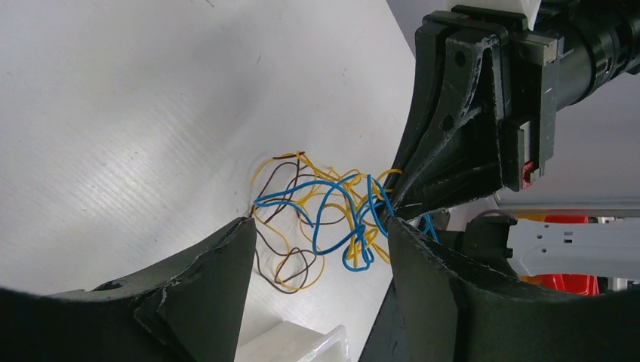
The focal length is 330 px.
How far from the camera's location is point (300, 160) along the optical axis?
380 mm

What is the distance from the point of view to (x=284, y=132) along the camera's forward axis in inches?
14.53

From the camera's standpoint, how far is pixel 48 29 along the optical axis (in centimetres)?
22.5

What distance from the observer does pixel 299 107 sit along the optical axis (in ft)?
1.265

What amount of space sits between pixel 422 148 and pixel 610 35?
0.116 m

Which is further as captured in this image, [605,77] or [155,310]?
[605,77]

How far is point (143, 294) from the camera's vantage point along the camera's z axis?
2.42 inches

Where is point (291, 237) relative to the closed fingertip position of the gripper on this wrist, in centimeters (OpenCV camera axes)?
(-3.8, 3.7, 21.6)

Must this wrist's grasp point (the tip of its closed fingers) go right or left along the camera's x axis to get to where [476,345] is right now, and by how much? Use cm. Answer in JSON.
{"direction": "right", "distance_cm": 3.0}

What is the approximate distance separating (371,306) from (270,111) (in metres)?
0.291

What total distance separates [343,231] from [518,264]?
233 mm

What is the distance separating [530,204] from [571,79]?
2.338 feet

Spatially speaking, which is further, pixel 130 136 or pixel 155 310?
pixel 130 136

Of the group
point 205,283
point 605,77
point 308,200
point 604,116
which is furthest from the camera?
point 604,116

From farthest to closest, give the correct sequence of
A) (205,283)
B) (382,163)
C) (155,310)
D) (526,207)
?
(526,207) → (382,163) → (205,283) → (155,310)

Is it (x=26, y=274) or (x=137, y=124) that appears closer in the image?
(x=26, y=274)

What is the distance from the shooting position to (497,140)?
0.182 meters

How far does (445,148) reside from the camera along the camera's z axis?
19.3 cm

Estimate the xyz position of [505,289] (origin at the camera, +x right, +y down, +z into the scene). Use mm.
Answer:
(38, 21, 68)

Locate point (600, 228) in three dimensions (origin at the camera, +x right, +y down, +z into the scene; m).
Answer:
(0.324, 0.047, 0.380)

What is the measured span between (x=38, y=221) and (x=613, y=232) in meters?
0.550

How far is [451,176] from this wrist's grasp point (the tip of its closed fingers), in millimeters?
100

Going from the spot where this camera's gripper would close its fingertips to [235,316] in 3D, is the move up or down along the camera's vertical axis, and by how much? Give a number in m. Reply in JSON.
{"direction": "down", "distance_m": 0.027}

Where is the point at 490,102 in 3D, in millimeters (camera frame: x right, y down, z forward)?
(87, -46, 171)

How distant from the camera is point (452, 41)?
0.160 metres

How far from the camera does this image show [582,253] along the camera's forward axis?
37.9cm

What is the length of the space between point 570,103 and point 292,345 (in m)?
0.280
